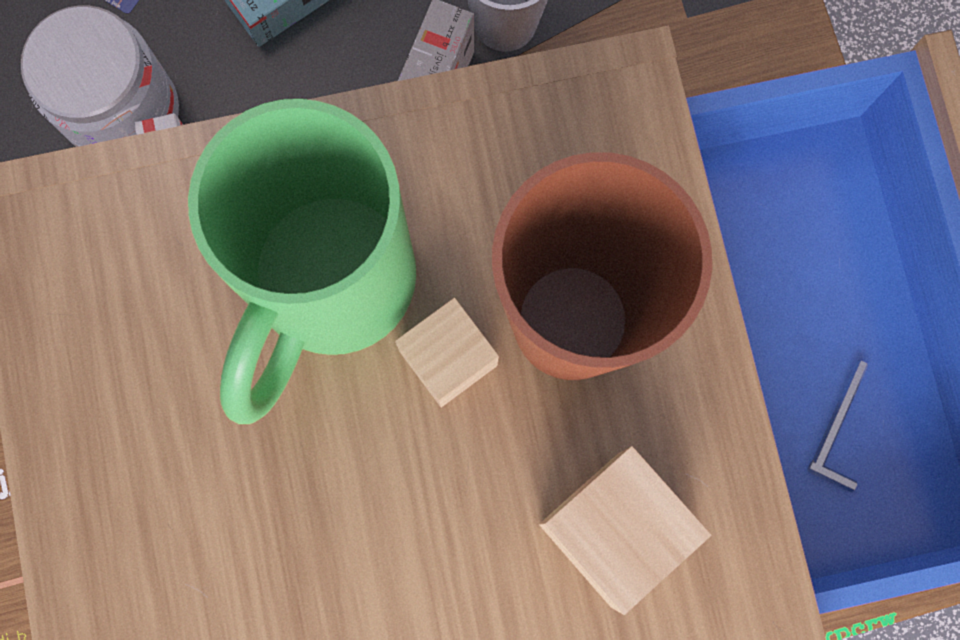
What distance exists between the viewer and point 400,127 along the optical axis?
490 mm

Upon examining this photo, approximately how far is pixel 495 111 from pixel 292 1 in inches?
16.58

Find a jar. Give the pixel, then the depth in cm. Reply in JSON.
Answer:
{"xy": [94, 75], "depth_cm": 78.1}

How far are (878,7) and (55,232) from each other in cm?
136.5

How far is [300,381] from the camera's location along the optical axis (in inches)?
18.58

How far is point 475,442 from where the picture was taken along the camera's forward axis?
46.8cm

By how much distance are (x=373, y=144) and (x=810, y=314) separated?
0.275m

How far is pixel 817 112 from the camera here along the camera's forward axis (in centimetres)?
56.1

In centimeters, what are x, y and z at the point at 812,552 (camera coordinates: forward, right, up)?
(54.8, 15.1, -10.6)

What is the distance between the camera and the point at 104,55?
2.571 ft

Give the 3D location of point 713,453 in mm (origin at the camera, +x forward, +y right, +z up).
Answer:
(468, 91, -52)

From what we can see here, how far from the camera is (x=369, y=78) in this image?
2.911 feet

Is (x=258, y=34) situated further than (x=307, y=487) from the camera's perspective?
Yes

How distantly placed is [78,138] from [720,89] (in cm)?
45.8

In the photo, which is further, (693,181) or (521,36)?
(521,36)

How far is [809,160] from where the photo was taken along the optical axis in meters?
0.580

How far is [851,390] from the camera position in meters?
0.556

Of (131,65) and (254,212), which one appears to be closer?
(254,212)

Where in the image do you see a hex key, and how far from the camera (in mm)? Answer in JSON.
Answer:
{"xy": [834, 430], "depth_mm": 553}
